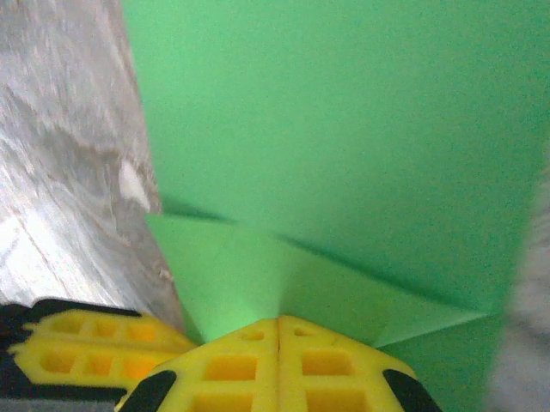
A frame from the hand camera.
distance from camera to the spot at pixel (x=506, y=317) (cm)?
5.6 centimeters
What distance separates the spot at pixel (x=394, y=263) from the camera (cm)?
6.7 centimeters
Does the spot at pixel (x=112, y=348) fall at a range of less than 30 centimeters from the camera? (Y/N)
Y
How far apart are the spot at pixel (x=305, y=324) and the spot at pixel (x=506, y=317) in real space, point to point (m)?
0.043 meters
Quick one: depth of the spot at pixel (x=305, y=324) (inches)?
3.3 inches
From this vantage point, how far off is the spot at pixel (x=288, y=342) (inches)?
2.9 inches
